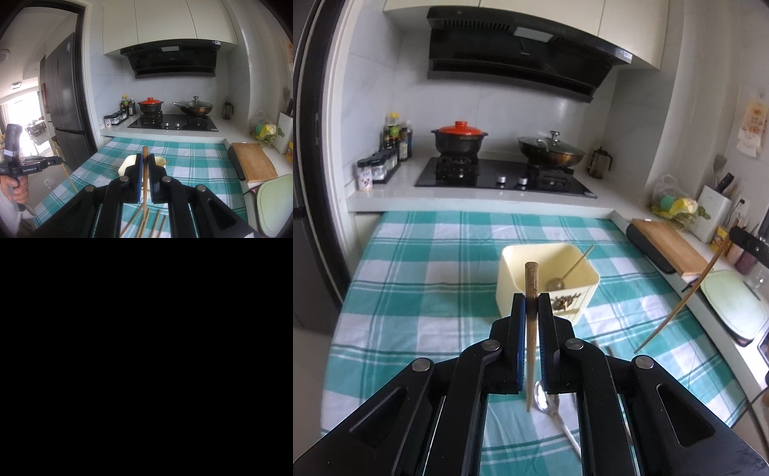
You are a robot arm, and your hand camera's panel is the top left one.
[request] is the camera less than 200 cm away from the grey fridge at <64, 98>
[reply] yes
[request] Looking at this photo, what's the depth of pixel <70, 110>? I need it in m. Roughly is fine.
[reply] 0.98 m
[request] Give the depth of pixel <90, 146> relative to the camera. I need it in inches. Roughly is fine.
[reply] 40 in
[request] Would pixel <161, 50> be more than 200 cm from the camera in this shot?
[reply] no
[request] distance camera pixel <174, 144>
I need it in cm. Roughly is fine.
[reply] 74 cm
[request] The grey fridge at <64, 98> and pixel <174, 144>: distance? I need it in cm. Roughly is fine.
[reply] 117 cm
